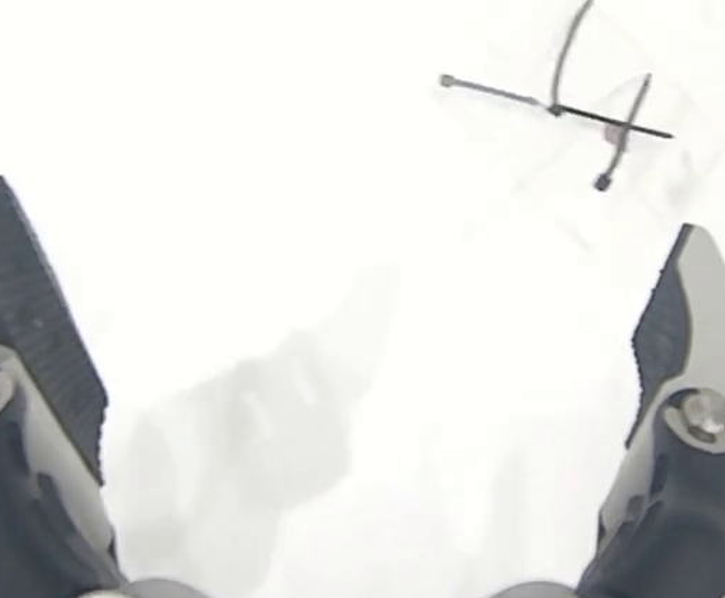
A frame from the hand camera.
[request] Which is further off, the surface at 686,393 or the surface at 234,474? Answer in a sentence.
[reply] Out of the surface at 686,393 and the surface at 234,474, the one further from the camera is the surface at 234,474.
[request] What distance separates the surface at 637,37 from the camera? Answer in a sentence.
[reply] The camera is separated from the surface at 637,37 by 27.3 centimetres.
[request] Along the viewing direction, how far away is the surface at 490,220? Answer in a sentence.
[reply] From the viewpoint of this photo, the surface at 490,220 is 24.5 centimetres away.
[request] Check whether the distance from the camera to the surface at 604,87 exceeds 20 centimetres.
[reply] yes
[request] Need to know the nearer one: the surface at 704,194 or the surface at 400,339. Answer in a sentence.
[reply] Between the surface at 704,194 and the surface at 400,339, the one that comes first in depth is the surface at 400,339.
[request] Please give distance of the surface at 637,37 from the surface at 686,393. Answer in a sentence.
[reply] Going straight from the surface at 637,37 to the surface at 686,393 covers 23.0 centimetres.
